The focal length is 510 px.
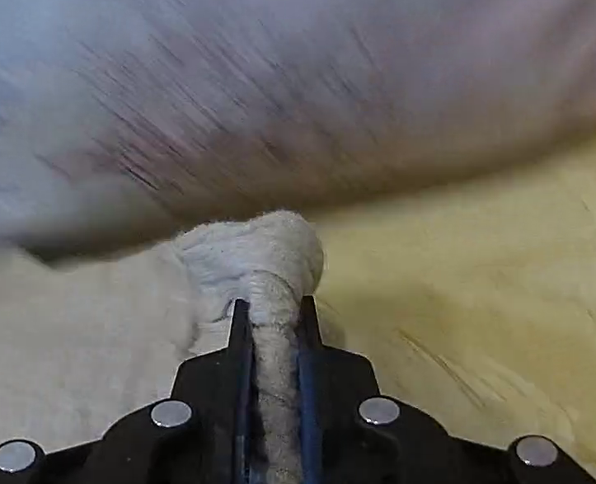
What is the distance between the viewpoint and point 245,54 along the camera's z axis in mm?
154

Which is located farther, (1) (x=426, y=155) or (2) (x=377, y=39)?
(1) (x=426, y=155)

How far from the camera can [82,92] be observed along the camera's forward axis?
0.170 metres

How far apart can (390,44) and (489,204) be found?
7.3 cm

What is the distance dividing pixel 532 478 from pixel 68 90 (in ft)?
0.610

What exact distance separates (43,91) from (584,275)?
0.209m

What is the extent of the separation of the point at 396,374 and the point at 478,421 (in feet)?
0.106

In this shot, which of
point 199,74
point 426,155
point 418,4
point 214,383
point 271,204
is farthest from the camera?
point 271,204

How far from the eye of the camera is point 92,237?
22.9 cm

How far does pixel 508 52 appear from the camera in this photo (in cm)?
14.8

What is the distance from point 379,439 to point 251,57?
12.2cm

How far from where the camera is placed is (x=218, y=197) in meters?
0.205

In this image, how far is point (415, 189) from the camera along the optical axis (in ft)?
0.650

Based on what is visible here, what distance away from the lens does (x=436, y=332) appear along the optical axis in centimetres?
16.3

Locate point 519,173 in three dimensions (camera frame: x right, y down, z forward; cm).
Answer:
(8.6, -2.5, 18.3)

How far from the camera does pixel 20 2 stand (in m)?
0.151

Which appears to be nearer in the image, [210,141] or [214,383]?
[214,383]

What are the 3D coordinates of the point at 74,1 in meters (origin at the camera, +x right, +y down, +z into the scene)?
(-0.077, -0.081, 0.148)

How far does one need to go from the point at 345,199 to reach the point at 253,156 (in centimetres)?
4.6

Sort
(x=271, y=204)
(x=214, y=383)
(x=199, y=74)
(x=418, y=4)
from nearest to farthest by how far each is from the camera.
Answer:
(x=214, y=383), (x=418, y=4), (x=199, y=74), (x=271, y=204)

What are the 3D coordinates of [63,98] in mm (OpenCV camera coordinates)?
(-90, -53, 174)

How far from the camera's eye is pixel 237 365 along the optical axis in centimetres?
9.7

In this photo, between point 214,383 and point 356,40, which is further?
point 356,40
